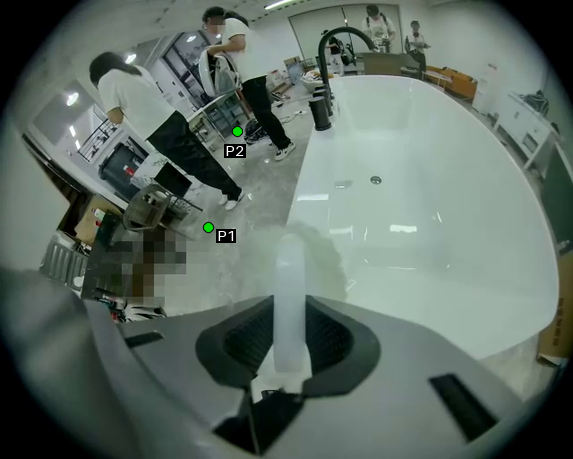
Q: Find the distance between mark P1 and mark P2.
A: About 2.27 m
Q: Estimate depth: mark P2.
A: About 2.28 m
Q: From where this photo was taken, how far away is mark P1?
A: About 1.22 m
